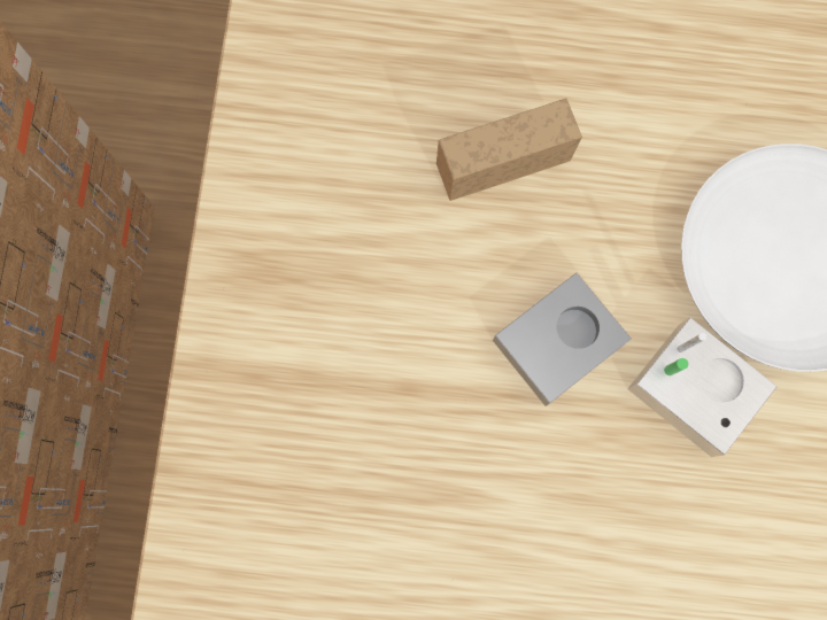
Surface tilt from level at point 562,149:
90°
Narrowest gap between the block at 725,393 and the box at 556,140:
124 millimeters
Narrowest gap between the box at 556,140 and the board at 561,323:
72 millimeters
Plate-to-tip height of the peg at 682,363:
28 millimeters
